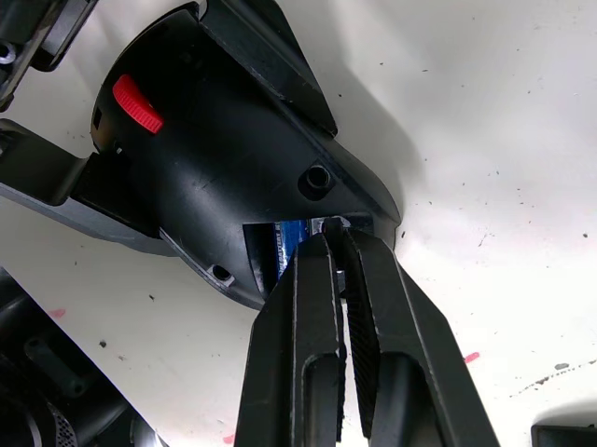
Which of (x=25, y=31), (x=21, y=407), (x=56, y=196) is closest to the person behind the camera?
(x=25, y=31)

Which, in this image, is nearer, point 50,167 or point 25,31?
point 25,31

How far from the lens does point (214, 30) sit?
8.9cm

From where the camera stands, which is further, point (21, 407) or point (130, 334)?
point (21, 407)

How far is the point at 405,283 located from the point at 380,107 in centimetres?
6.1

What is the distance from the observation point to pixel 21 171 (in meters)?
0.099

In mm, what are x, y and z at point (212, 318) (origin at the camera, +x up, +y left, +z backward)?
(-39, 34, -144)

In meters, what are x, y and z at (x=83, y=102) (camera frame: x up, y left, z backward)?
(0.042, 0.077, -0.129)

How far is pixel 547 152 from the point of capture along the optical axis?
0.106 m

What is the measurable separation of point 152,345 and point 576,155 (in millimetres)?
167

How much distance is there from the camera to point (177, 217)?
10.7 centimetres

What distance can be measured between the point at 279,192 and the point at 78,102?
0.087 meters

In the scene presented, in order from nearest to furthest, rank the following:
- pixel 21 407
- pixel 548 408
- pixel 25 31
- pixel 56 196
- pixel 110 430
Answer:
pixel 25 31 → pixel 56 196 → pixel 548 408 → pixel 21 407 → pixel 110 430

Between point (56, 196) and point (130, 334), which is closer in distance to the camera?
point (56, 196)

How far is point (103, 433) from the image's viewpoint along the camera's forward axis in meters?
0.311

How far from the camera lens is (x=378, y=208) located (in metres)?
0.100

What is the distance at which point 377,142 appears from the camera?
4.50 inches

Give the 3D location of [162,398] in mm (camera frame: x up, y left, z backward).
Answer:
(-79, 60, -160)

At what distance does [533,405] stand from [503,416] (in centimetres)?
1.1

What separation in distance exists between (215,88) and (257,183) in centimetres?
2.8

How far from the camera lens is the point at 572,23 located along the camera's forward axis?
9.7 cm

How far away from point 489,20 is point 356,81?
39mm

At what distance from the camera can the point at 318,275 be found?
78 millimetres
